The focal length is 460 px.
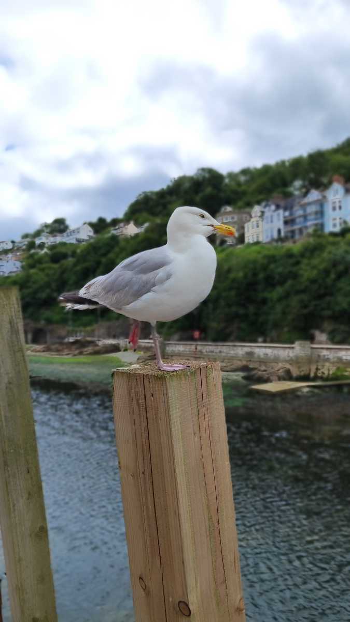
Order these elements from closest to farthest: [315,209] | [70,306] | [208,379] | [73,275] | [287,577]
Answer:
[208,379]
[70,306]
[287,577]
[73,275]
[315,209]

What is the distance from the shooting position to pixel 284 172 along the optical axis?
5388cm

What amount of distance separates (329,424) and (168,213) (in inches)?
494

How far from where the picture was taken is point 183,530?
4.66ft

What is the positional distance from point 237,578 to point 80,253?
6.24m

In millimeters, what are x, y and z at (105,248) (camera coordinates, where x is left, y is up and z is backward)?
(1296, 1161, -8516)

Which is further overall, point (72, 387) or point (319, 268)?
point (319, 268)

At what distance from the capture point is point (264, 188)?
161ft

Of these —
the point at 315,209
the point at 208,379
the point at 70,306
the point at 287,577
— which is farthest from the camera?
the point at 315,209

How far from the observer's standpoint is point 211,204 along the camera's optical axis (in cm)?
1872

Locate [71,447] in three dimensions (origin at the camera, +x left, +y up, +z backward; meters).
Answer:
(3.23, -4.26, -14.38)

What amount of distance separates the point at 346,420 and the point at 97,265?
11146mm

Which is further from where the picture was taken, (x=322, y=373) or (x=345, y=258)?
(x=345, y=258)

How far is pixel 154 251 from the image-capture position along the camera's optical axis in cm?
186

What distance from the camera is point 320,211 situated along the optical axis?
144ft

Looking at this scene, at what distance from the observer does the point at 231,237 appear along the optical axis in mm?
1977

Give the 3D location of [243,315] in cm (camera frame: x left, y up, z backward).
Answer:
(-506, -34, -3400)

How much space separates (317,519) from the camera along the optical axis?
9531 millimetres

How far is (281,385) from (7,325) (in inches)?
844

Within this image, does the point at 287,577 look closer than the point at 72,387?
Yes

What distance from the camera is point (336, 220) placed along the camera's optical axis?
42.3 m

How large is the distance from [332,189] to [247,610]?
43.1 meters

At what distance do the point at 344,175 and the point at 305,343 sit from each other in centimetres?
3386
